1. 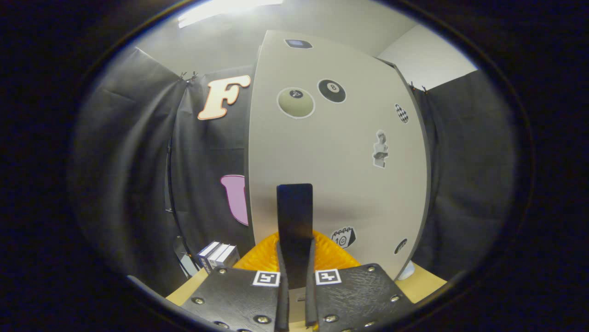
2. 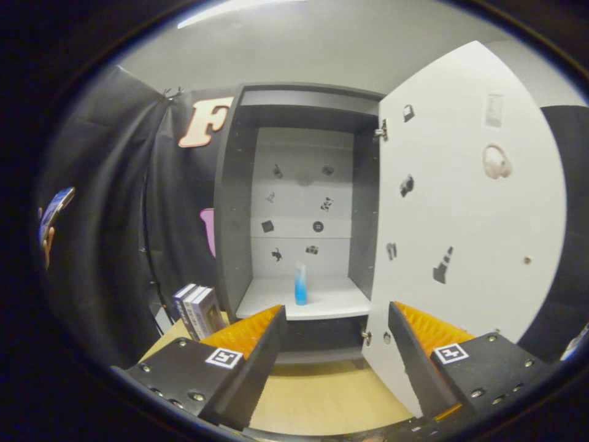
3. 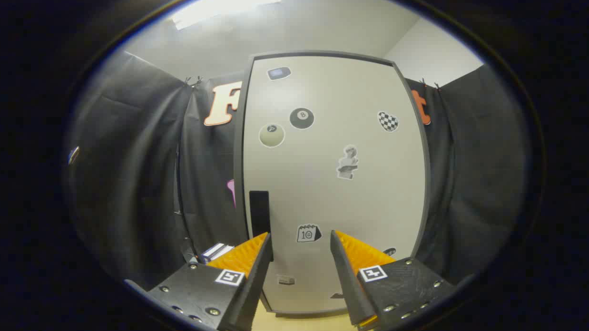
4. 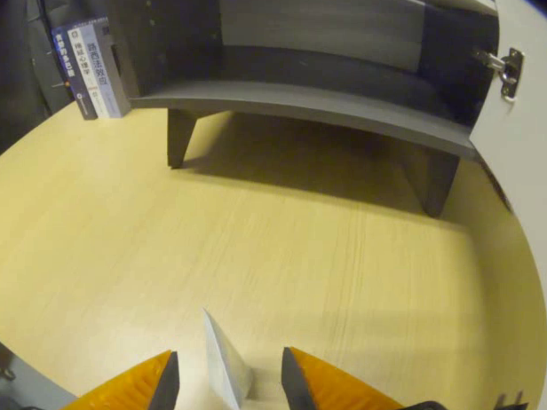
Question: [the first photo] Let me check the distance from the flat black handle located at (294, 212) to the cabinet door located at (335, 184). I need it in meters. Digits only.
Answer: 0.080

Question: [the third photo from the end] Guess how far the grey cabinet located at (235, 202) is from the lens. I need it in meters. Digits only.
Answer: 0.510

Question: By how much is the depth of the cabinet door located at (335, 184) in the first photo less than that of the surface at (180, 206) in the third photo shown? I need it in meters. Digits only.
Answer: 0.500

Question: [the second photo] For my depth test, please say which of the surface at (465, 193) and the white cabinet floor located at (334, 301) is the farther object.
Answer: white cabinet floor located at (334, 301)

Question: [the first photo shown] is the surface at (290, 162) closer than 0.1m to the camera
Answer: no

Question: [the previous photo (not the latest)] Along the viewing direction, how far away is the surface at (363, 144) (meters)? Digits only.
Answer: 0.243

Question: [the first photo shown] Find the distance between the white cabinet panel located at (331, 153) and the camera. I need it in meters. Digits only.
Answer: 0.177

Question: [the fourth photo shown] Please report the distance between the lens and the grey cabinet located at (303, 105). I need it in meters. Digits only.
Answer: 0.257

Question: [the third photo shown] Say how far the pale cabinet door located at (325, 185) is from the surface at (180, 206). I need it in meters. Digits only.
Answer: 0.853

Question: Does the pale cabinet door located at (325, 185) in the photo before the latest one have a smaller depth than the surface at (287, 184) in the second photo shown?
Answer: yes

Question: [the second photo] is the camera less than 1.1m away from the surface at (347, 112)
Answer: yes

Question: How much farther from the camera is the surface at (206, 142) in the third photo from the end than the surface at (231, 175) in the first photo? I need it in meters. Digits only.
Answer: 0.162

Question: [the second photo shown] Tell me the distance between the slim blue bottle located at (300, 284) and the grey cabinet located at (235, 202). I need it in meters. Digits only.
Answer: 0.292

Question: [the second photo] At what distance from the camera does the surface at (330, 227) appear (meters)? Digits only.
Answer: 0.711

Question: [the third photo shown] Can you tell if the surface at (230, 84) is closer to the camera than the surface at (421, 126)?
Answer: no

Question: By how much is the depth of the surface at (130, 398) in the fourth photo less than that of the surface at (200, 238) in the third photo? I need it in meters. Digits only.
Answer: 0.595

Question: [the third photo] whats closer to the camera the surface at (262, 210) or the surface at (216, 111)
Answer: surface at (262, 210)

